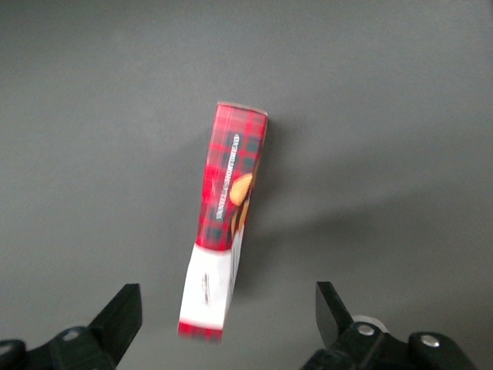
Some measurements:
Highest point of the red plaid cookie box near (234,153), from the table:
11 cm
